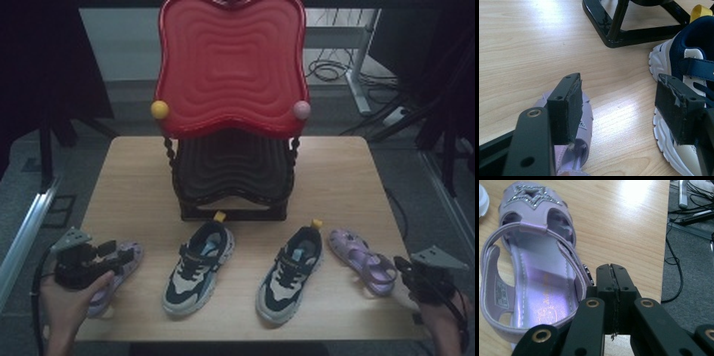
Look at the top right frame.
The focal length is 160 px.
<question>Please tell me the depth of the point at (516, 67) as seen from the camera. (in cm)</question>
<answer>I'd say 22.6 centimeters.</answer>
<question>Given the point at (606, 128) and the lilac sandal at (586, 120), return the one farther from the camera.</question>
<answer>The point at (606, 128) is the more distant one.</answer>
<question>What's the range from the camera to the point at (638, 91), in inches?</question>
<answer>Depth: 9.5 inches.</answer>
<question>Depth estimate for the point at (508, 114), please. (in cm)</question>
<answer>It's 18.9 centimeters away.</answer>
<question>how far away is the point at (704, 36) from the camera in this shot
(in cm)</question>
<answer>It's 21.1 centimeters away.</answer>
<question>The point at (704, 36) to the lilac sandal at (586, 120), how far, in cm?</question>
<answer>About 19.9 centimeters, straight-line.</answer>
